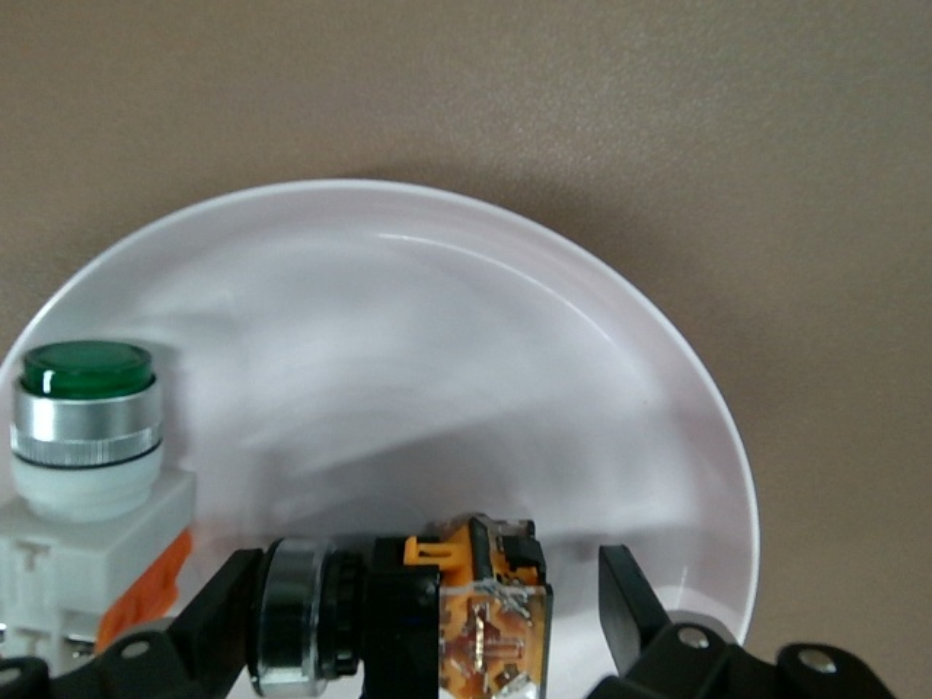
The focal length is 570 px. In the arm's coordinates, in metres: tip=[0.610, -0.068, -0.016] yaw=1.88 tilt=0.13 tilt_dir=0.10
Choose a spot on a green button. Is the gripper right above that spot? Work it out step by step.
Green button: at (85, 430)
Going straight down, the gripper lands at: (432, 556)
Offset right in the image ≈ -0.066 m
Offset up in the image ≈ 0.055 m
Image right, in the arm's axes = (cos(yaw), sin(yaw)) = (cos(1.88), sin(1.88)) = (-0.304, 0.953)
Image up, in the arm's axes = (-sin(yaw), cos(yaw)) = (-0.953, -0.304)
Move = offset right × image right + offset up × image up = -0.066 × (-0.304, 0.953) + 0.055 × (-0.953, -0.304) = (-0.032, -0.080) m
Goal = tip + move = (0.610, -0.068) + (-0.032, -0.080) = (0.578, -0.148) m
Length of the move = √((-0.032)² + (-0.080)²) = 0.086 m
Lined up (within 0.02 m)? 0.086 ≥ 0.02, so no
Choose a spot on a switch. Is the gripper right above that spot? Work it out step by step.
Switch: at (399, 610)
Going straight down, the gripper lands at: (432, 556)
Offset right in the image ≈ -0.005 m
Offset up in the image ≈ 0.009 m (measured in the arm's xy plane; from this camera angle, the point appears below the landing spot)
Image right, in the arm's axes = (cos(yaw), sin(yaw)) = (cos(1.88), sin(1.88)) = (-0.304, 0.953)
Image up, in the arm's axes = (-sin(yaw), cos(yaw)) = (-0.953, -0.304)
Move = offset right × image right + offset up × image up = -0.005 × (-0.304, 0.953) + 0.009 × (-0.953, -0.304) = (-0.007, -0.008) m
Goal = tip + move = (0.610, -0.068) + (-0.007, -0.008) = (0.603, -0.076) m
Length of the move = √((-0.007)² + (-0.008)²) = 0.011 m
Lined up (within 0.02 m)? 0.011 < 0.02, so yes
